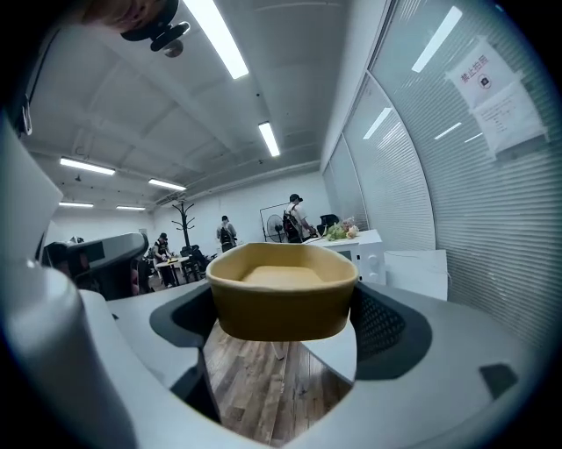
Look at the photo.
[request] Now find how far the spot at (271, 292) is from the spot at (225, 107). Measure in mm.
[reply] 3737mm.
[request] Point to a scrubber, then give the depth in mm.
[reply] I can't find the scrubber in this picture.
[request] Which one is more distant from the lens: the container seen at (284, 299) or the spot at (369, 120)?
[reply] The spot at (369, 120).
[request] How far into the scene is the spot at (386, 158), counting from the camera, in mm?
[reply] 1152mm.
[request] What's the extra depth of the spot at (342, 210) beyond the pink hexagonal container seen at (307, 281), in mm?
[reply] I can't find the pink hexagonal container in this picture.
